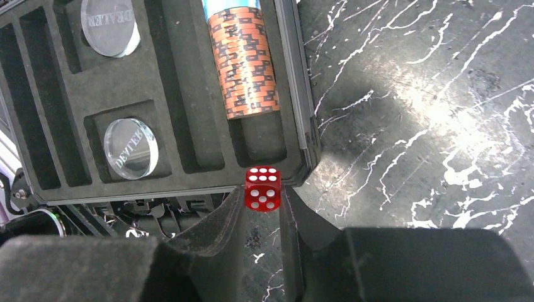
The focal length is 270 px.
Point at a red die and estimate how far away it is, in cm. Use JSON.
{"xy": [262, 178], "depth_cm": 13.9}
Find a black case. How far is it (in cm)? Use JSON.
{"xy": [73, 89], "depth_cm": 25.6}
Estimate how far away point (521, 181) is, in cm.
19.3
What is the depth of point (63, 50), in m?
0.252
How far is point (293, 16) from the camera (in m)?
0.199
